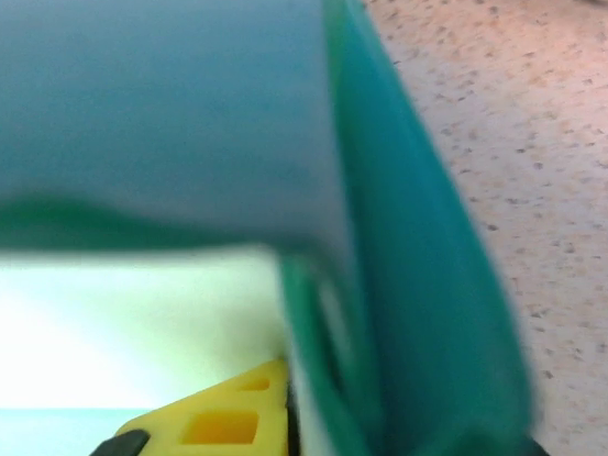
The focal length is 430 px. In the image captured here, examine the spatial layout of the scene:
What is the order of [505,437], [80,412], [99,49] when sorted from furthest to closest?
[99,49] > [80,412] > [505,437]

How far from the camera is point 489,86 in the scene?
159mm

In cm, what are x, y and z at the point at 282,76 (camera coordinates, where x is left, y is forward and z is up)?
(0.8, 15.0, 5.3)

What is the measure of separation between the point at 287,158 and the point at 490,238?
0.08 metres

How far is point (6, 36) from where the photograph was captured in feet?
0.47

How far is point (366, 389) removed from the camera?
76 mm

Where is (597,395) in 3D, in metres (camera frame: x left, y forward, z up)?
(-0.100, 0.144, -0.057)

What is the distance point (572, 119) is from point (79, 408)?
0.641 ft

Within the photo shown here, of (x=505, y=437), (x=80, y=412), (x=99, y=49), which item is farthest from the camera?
(x=99, y=49)

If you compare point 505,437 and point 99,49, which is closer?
point 505,437

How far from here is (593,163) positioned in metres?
0.16

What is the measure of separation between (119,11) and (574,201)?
0.18 m

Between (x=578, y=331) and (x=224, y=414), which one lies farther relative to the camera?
(x=578, y=331)

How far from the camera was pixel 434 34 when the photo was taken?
0.525 ft

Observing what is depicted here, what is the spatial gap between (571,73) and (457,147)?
0.198ft

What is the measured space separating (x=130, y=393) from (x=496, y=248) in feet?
0.41

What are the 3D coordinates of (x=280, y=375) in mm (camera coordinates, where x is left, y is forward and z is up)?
(4, 83, -28)

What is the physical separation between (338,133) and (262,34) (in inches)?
1.79

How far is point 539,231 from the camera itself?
15.2 cm

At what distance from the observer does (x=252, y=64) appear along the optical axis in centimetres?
15.1

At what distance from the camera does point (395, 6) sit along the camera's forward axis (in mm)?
160

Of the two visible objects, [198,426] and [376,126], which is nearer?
[198,426]

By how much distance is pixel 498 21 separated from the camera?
0.541ft
